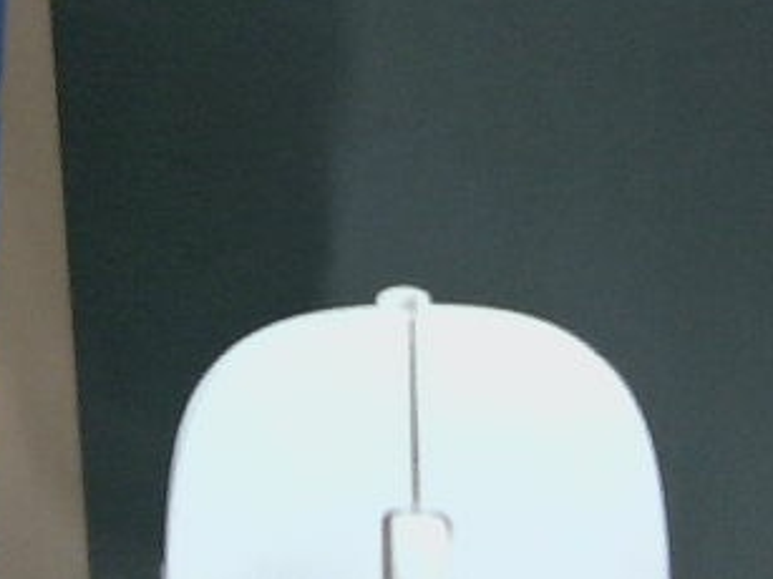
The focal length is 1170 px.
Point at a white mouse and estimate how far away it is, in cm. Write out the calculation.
Location: (419, 537)
Endpoints: (167, 519), (663, 519)
Apparent size = 663 - 167 = 496 px
True size ≈ 5.6 cm
Depth = focal length * true size / apparent size = 1170 * 5.6 / 496 = 13.2 cm
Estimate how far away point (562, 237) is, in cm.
23.7
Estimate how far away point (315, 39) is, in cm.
22.4
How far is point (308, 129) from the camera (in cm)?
22.6
